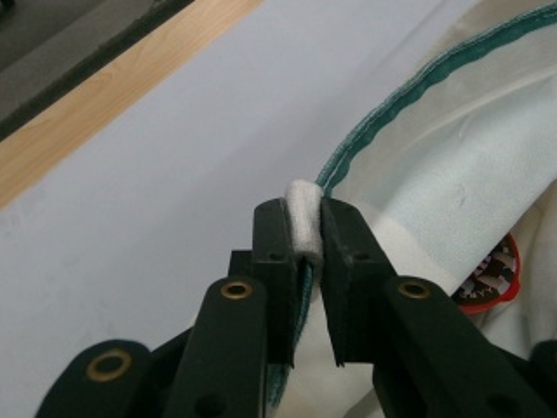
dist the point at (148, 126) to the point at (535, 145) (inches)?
12.0 inches
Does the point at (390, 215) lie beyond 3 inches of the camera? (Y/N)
Y
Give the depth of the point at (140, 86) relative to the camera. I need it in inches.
15.9 inches
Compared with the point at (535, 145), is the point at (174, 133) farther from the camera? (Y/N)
Y
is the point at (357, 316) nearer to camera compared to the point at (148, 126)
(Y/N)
Y
